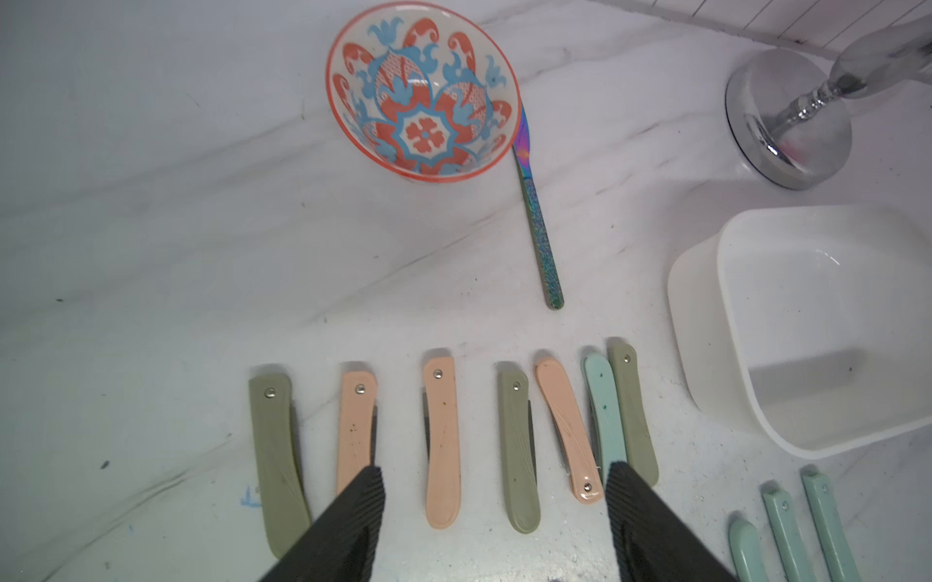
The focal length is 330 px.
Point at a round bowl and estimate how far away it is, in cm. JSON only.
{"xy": [422, 83], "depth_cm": 24.8}
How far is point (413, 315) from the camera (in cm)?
22.9
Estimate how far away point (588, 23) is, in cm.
32.1
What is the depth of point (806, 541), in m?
0.275
